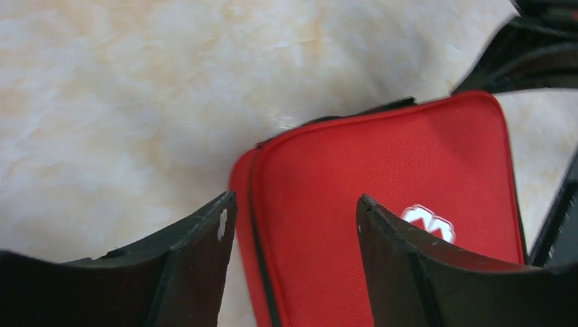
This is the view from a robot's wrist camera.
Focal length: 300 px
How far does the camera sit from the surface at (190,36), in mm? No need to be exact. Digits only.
266
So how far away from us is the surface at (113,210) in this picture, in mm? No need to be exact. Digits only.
238
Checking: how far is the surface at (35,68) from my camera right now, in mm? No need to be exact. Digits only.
222
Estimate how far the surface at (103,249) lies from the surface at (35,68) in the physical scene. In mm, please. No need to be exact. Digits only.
149
